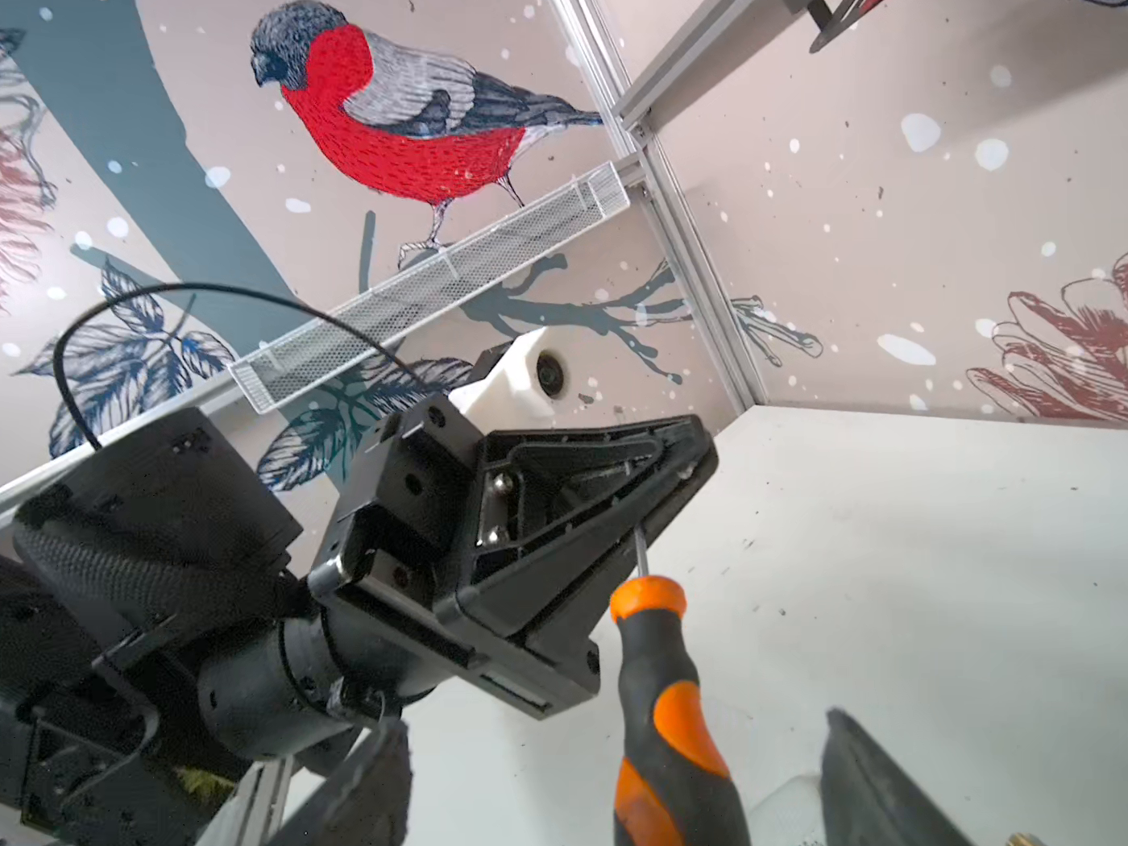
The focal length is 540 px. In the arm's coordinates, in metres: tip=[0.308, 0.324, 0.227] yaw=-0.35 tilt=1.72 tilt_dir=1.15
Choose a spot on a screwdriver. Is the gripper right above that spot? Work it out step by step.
Screwdriver: pixel (663, 708)
Going straight down, the gripper lands at: (651, 810)
Error right in the image ≈ 0.006 m
Error up in the image ≈ 0.017 m
Image right, in the arm's axes = (cos(yaw), sin(yaw)) = (cos(-0.35), sin(-0.35)) = (0.939, -0.343)
Image up, in the arm's axes = (-sin(yaw), cos(yaw)) = (0.343, 0.939)
Move = error right × image right + error up × image up = 0.006 × (0.939, -0.343) + 0.017 × (0.343, 0.939) = (0.011, 0.014) m
Goal = tip + move = (0.308, 0.324) + (0.011, 0.014) = (0.319, 0.338) m
Distance to move = √(0.011² + 0.014²) = 0.018 m
Lined up (within 0.02 m)? 0.018 < 0.02, so yes
